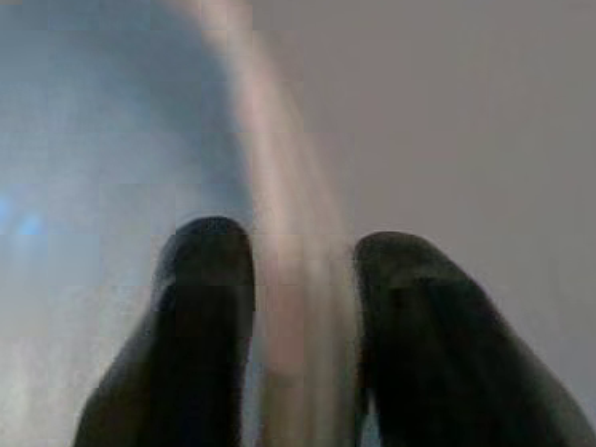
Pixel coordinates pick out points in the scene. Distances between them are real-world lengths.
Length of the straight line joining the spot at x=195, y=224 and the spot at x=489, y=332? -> ~3.8cm
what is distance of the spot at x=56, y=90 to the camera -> ~15.6cm
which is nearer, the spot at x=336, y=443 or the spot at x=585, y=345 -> the spot at x=336, y=443
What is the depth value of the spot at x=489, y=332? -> ~6.9cm
